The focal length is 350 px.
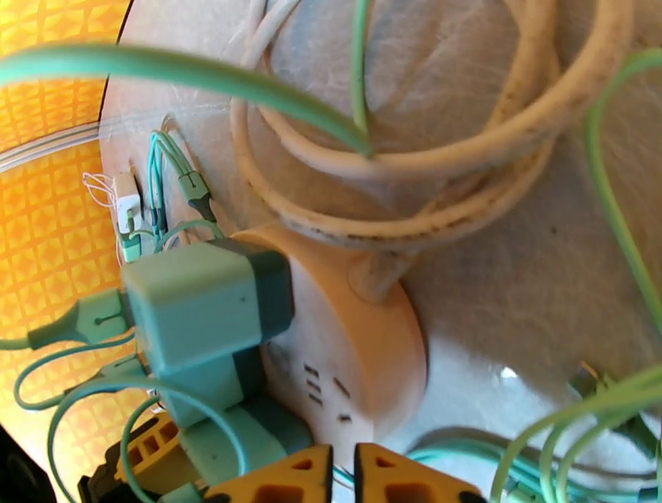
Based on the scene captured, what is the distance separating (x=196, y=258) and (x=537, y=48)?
0.106 metres

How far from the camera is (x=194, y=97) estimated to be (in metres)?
0.176

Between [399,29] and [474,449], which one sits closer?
[399,29]

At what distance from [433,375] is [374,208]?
5.9cm

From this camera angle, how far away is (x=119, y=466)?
0.113 metres

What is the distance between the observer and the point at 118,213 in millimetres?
316

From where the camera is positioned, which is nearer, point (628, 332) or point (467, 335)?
point (628, 332)

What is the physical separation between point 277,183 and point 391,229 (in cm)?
7.7

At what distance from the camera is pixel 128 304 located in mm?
91

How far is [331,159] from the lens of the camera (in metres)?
0.095

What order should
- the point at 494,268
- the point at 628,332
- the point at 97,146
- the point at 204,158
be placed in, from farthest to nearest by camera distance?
the point at 97,146 > the point at 204,158 > the point at 494,268 > the point at 628,332

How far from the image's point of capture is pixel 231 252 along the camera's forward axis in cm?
10.0

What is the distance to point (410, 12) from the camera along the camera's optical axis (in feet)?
0.245

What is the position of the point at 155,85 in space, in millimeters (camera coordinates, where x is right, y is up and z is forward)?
(-156, 154, 224)

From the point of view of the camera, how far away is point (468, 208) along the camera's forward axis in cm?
7.0

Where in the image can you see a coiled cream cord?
[496,141]

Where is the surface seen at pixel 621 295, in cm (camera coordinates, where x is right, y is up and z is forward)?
(6.6, -0.6, 6.1)

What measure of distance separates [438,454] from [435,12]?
0.481 feet
